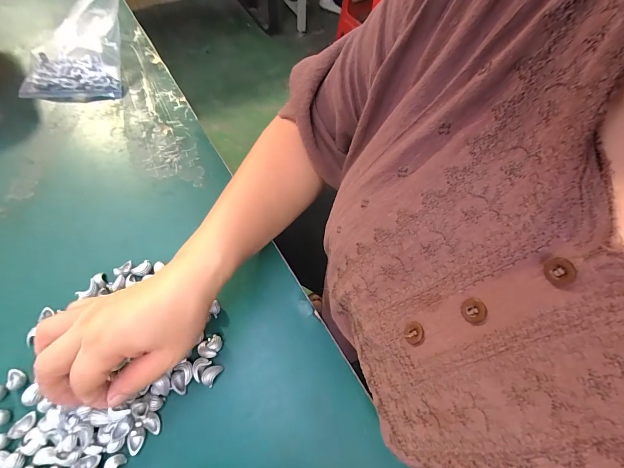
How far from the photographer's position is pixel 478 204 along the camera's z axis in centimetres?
16.6

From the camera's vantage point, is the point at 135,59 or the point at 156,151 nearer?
the point at 156,151

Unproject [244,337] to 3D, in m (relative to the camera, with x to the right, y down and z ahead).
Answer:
(-0.066, 0.101, 0.297)

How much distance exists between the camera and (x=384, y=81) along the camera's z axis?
0.210 meters

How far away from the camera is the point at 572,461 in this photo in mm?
125

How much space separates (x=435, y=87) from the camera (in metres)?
0.178

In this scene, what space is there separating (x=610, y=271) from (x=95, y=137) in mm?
519

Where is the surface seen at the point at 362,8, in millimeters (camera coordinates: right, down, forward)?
(305, -1360, 1824)

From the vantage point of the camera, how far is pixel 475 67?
0.165m

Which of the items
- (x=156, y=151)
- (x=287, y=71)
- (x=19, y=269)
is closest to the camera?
(x=19, y=269)

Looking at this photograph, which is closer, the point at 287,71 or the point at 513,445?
the point at 513,445

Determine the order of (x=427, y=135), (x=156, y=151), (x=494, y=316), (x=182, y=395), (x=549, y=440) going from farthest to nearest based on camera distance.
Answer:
(x=156, y=151) > (x=182, y=395) > (x=427, y=135) > (x=494, y=316) > (x=549, y=440)

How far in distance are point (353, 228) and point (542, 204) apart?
111 mm

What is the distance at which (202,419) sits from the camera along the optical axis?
0.859 ft

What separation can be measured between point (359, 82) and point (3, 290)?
398mm

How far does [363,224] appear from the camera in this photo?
212mm

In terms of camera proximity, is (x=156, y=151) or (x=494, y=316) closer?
(x=494, y=316)

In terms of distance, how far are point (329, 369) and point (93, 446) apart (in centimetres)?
20.3

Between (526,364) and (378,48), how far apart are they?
0.708 feet

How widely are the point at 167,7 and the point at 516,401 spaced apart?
2.351 m

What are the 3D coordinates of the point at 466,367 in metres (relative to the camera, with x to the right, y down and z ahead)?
(0.080, 0.069, 0.158)

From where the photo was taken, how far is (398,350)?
7.38 inches

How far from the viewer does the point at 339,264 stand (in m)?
0.241
